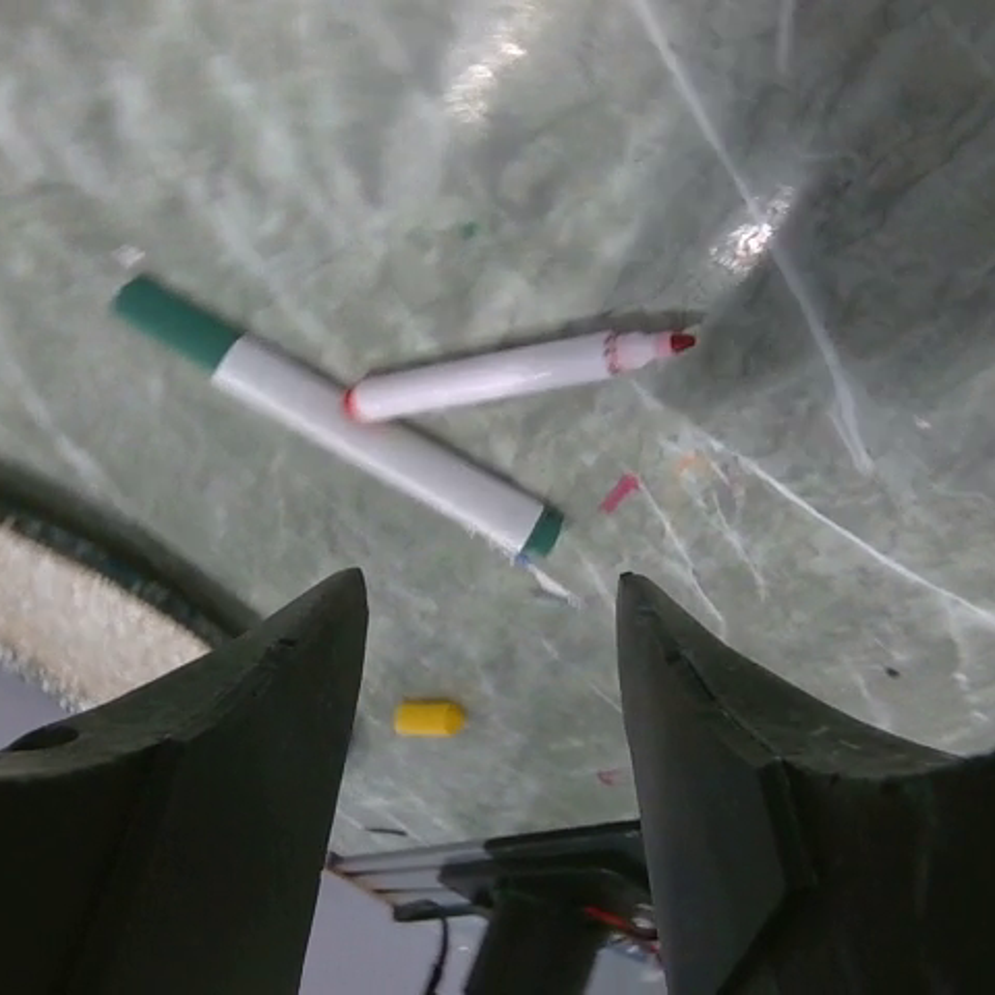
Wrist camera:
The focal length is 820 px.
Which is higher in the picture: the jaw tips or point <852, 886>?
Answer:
the jaw tips
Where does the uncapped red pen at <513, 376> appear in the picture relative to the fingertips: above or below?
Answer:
above
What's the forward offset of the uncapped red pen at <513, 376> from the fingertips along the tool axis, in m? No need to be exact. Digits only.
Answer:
0.04
